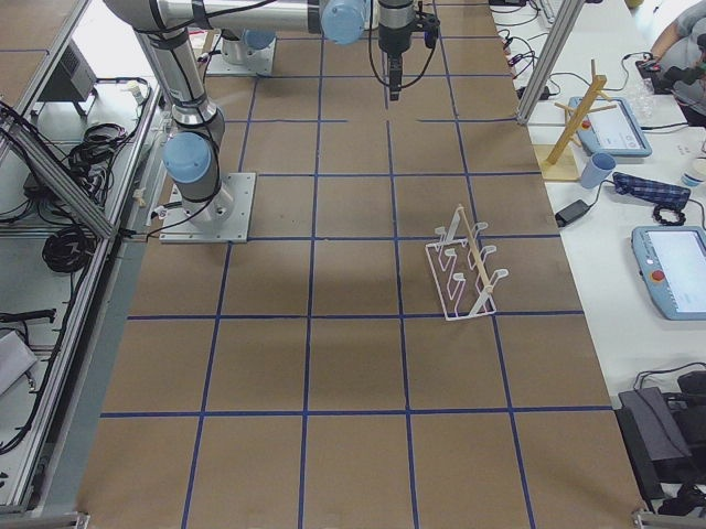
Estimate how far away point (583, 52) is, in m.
1.732
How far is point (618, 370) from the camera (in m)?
1.062
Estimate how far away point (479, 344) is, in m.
1.025
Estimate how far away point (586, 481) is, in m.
0.871
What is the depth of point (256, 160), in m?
1.331
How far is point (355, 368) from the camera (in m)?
0.998
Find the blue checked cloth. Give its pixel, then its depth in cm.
(646, 190), 130.8 cm
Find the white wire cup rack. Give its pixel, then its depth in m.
(458, 257), 1.146 m
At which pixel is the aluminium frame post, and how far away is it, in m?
(566, 22), 1.102 m
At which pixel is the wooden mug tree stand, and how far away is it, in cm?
(558, 160), 139.6 cm
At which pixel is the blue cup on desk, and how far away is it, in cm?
(600, 164), 130.9 cm
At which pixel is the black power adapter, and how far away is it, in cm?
(570, 213), 128.7 cm
